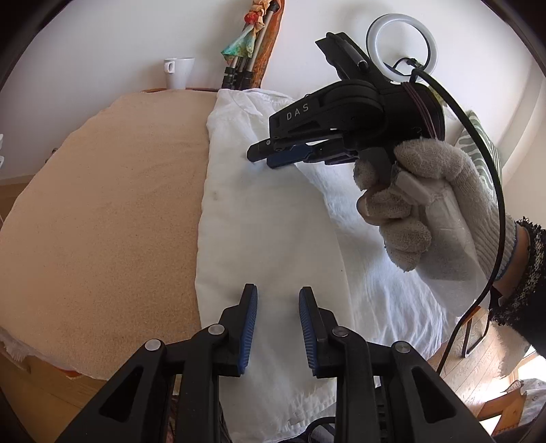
(1) Please report the distance between the lens and the grey knitted glove.
Solution: 11.8 cm
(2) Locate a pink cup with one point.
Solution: I can't tell, because I don't see any pink cup.
(3) How far is the spot at <399, 87> from me, looking through this camera?
Solution: 8.8 cm
